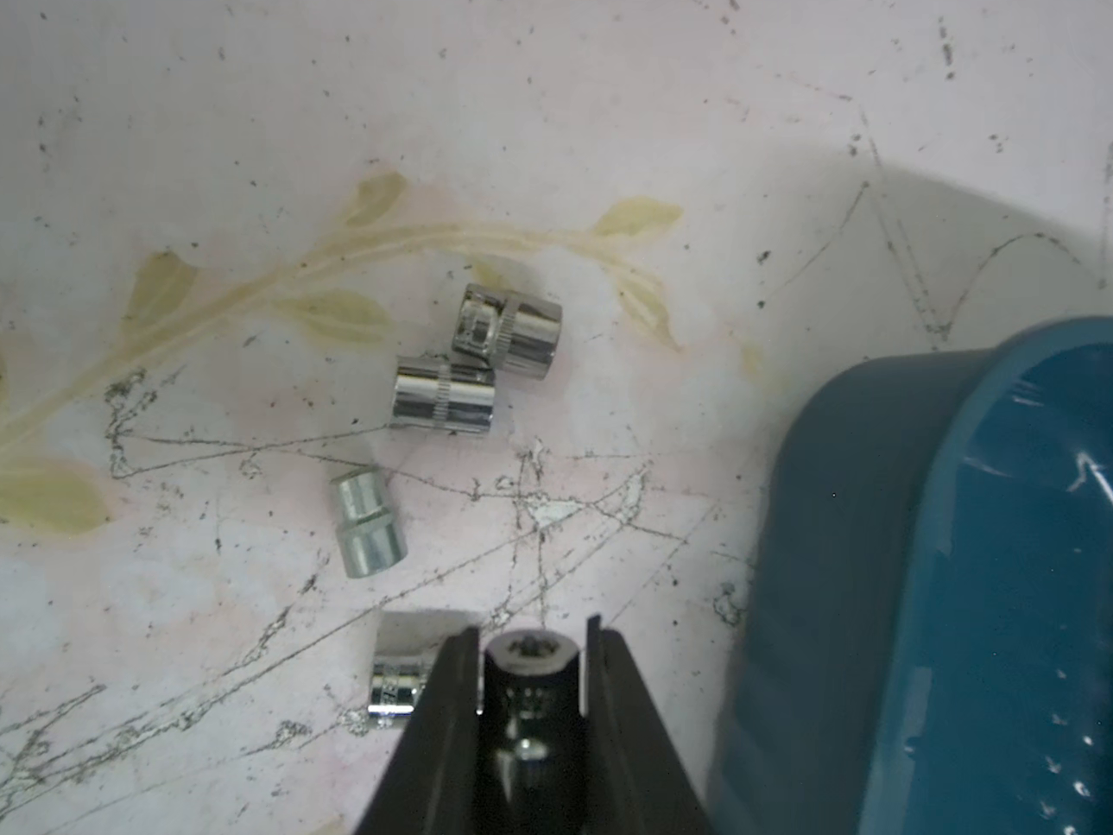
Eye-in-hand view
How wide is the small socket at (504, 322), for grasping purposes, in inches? It measures about 1 inch.
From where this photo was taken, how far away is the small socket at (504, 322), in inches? It's about 6 inches away.
